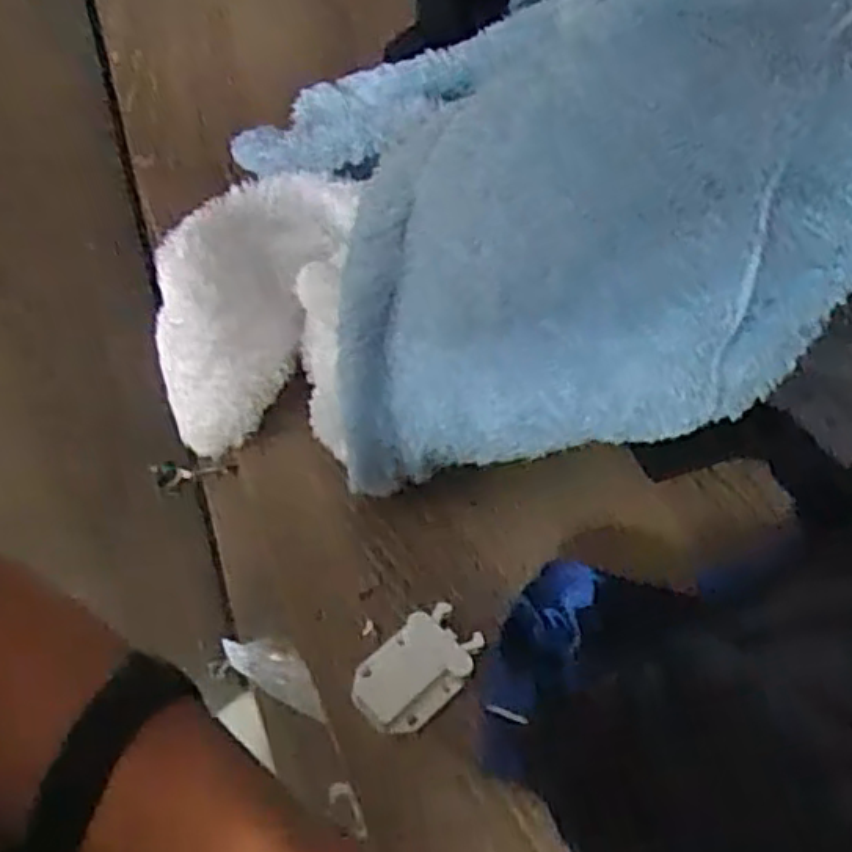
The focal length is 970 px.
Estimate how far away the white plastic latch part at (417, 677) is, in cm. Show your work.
Opposite edges: (478, 632), (378, 732)
Actual span ≈ 7.1 cm
Span in pixels = √((478 − 378)² + (732 − 632)²) = 141 px
Distance = focal length × actual span / span in pixels = 970 × 7.1 / 141 = 48.8 cm
